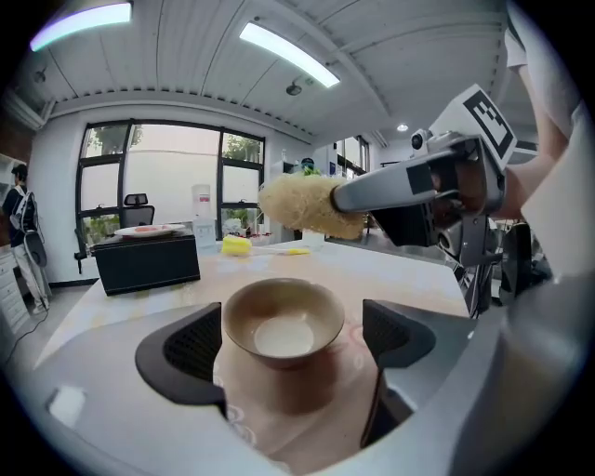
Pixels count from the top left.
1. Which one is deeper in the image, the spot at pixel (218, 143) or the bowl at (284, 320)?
The spot at pixel (218, 143) is more distant.
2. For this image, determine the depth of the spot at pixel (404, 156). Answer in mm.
Maybe 5933 mm.
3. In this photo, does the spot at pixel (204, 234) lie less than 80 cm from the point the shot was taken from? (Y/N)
N
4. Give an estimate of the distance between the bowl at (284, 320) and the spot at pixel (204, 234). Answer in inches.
83.5 in or so.
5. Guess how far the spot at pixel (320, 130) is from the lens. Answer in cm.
The camera is 295.4 cm from the spot at pixel (320, 130).
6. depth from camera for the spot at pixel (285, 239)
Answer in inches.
103.3 in from the camera.
